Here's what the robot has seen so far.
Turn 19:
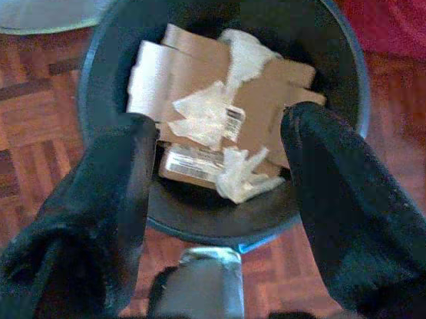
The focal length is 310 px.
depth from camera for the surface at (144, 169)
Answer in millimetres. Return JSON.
{"result_mm": 79}
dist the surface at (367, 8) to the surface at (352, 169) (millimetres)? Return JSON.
{"result_mm": 492}
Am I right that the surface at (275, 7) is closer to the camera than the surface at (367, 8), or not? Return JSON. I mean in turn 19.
{"result": true}
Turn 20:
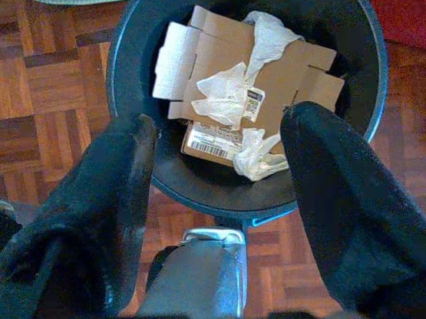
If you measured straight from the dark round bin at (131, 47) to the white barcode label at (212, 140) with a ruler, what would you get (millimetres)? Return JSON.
{"result_mm": 165}
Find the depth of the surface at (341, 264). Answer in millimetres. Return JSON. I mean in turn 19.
{"result_mm": 66}
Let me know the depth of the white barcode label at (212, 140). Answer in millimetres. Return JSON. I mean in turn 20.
{"result_mm": 448}
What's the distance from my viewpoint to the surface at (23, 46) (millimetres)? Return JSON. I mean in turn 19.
{"result_mm": 615}
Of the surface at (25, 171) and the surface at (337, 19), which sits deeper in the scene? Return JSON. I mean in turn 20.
{"result": "surface at (25, 171)"}
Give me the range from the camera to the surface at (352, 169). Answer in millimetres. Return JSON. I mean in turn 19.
{"result_mm": 62}
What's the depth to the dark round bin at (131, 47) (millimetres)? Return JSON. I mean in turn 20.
{"result_mm": 374}
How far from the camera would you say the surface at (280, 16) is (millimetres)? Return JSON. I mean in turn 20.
{"result_mm": 427}
